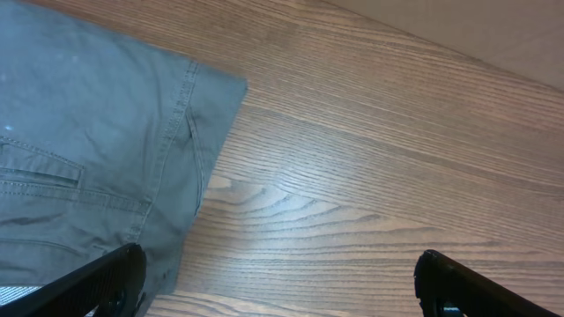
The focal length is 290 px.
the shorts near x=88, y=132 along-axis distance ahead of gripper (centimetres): 17
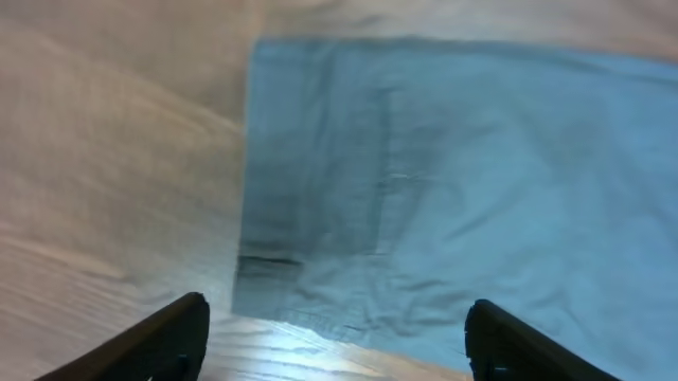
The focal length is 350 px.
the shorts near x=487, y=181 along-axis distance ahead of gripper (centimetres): 19
